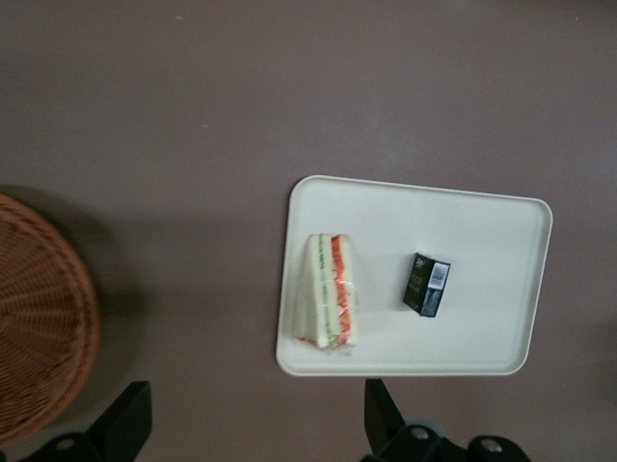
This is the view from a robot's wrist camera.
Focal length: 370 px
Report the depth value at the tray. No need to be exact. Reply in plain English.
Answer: Looks like 519 mm.
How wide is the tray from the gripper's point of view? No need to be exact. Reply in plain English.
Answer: Maybe 267 mm.
